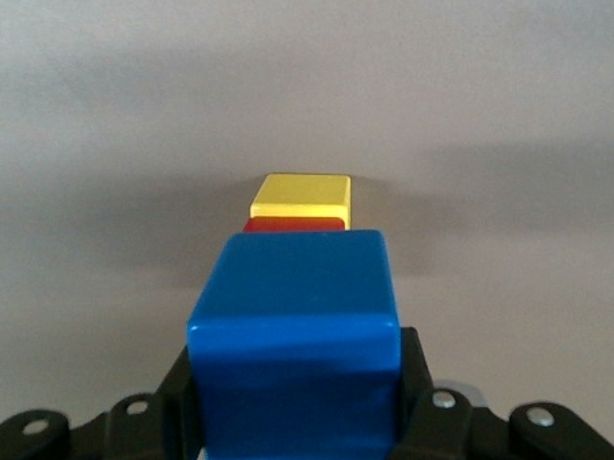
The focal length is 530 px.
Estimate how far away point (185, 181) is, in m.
0.315
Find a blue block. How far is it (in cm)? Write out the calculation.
Pixel: (295, 322)
Edge pixels: (191, 359), (400, 356)
Apparent size = √((400 - 191)² + (359 - 356)²) = 209 px
True size ≈ 4.9 cm
Depth = focal length · true size / apparent size = 530 · 4.9 / 209 = 12.4 cm
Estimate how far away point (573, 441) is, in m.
0.099
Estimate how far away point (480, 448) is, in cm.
10.5
